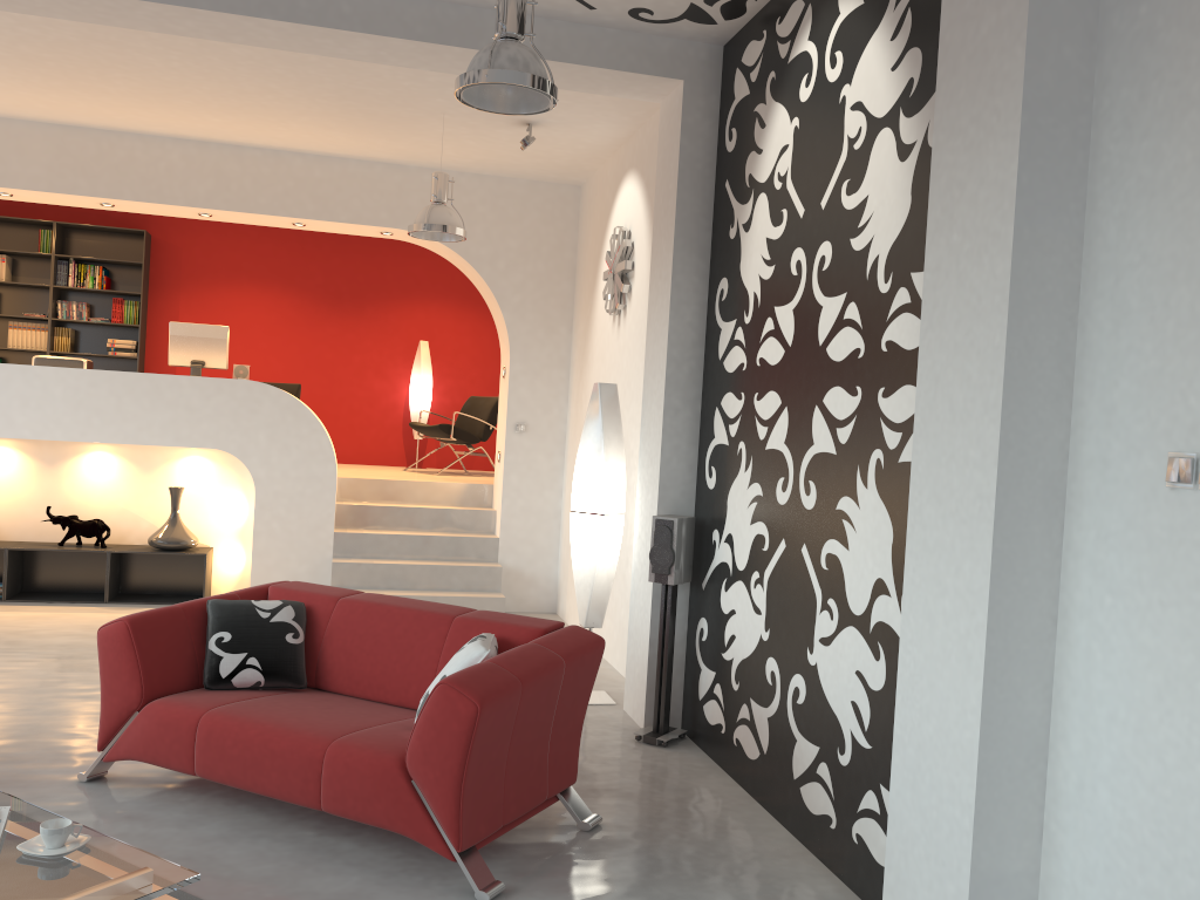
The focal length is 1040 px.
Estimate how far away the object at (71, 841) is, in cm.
280.7
